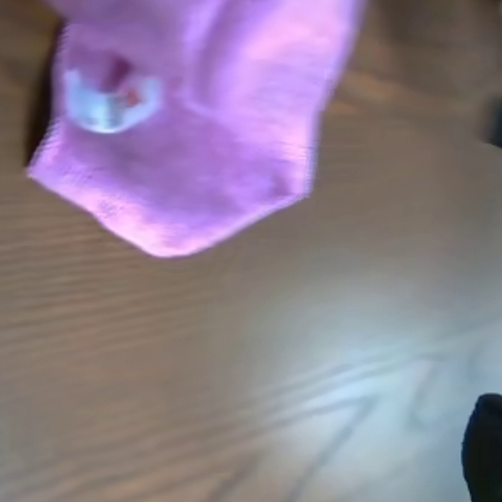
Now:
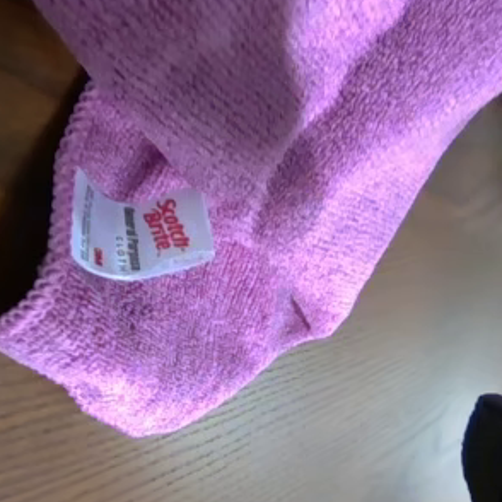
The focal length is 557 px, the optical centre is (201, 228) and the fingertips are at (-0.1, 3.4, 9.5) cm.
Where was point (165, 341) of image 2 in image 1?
[154, 178]
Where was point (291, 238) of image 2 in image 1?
[219, 96]
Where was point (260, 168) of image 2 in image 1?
[181, 51]
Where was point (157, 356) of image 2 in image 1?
[148, 186]
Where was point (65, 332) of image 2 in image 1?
[77, 158]
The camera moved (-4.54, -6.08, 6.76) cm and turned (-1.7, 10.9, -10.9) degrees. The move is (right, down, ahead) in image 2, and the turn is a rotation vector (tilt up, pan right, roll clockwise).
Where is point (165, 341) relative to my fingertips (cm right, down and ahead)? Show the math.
In image 1: (154, 178)
Lens distortion: small
Without the rotation = (154, 178) rotated by (1.7, -10.9, 10.9) degrees = (57, 141)
Parallax in y = 141 - 341 = -200 px
Pixels from centre = 141 - 228 = -87 px
Depth = (focal length * move down - pixels from centre * move ahead) / parallax = (557 * (-6.08) - (-87) * 6.76) / (-200) = (-3386.56 - (-588.12)) / (-200) = -2798.44 / (-200) = 14.0 cm
Right of the camera = (x - centre x) * depth / focal length = (165 - 201) * 14.0 / 557 = -0.9 cm
Down from the camera = (y - centre y) * depth / focal length = (341 - 228) * 14.0 / 557 = 2.8 cm
From the fingertips = (right, down, depth) - fingertips = (-0.9, 2.8, 14.0) - (-0.1, 3.4, 9.5) = (-0.8, -0.6, 4.5) cm
Is that point where the fingertips would close? no
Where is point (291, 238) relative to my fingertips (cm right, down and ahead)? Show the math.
In image 1: (219, 96)
Lens distortion: small
Without the rotation = (219, 96) rotated by (1.7, -10.9, 10.9) degrees = (139, 73)
Parallax in y = 73 - 238 = -165 px
Pixels from centre = 73 - 228 = -155 px
Depth = (focal length * move down - pixels from centre * move ahead) / parallax = (557 * (-6.08) - (-155) * 6.76) / (-165) = (-3386.56 - (-1047.8)) / (-165) = -2338.76 / (-165) = 14.2 cm
Right of the camera = (x - centre x) * depth / focal length = (291 - 201) * 14.2 / 557 = 2.3 cm
Down from the camera = (y - centre y) * depth / focal length = (238 - 228) * 14.2 / 557 = 0.3 cm
From the fingertips = (right, down, depth) - fingertips = (2.3, 0.3, 14.2) - (-0.1, 3.4, 9.5) = (2.4, -3.1, 4.7) cm
Is that point where the fingertips would close? no
